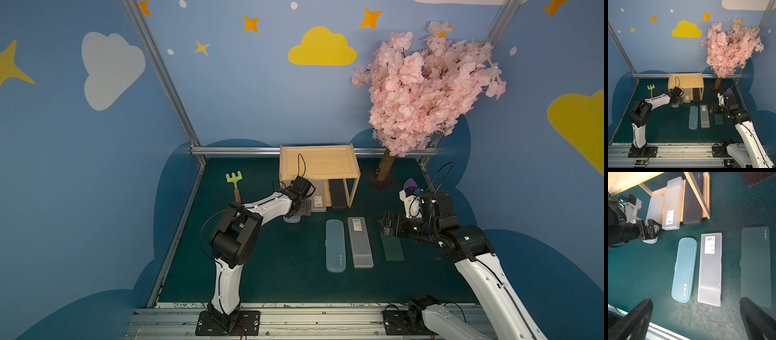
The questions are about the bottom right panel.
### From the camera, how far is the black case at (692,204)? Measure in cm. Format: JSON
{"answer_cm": 35.3}

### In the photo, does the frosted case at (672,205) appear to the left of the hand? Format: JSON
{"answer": true}

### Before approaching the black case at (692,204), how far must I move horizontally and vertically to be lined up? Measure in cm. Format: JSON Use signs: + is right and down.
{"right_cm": -0.7, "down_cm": -7.8}

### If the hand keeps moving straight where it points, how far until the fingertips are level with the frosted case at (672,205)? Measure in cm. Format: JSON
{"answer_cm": 36.2}

